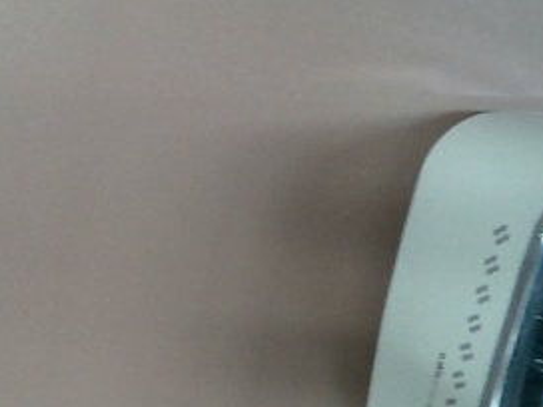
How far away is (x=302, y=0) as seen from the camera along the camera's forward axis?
0.45 metres

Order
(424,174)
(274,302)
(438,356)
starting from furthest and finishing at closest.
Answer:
(274,302) → (424,174) → (438,356)

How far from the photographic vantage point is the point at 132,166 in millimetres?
455

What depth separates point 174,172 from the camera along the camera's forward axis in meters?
0.46

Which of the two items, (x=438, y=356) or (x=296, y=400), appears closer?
(x=438, y=356)

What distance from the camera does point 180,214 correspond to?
1.523 ft

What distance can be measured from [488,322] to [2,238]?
0.28 meters

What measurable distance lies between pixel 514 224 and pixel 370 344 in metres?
0.19

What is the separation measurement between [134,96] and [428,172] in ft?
0.56

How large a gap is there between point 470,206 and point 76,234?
227mm

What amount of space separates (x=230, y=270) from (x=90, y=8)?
6.91 inches

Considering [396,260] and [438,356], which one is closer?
[438,356]

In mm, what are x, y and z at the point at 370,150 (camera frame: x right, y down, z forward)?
(57, -31, 469)

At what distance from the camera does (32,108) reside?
0.44 metres

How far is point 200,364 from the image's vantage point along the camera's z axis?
48.5 centimetres

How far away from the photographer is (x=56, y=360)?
1.556 feet

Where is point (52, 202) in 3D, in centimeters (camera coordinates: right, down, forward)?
(-13.2, -0.1, 45.4)

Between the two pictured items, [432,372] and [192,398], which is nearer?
[432,372]

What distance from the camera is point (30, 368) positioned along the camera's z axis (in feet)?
1.55

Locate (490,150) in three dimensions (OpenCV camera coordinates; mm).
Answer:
(102, -25, 385)

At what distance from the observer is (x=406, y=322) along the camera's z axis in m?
0.42

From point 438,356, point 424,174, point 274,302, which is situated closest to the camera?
point 438,356

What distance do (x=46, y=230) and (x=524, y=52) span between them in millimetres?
297
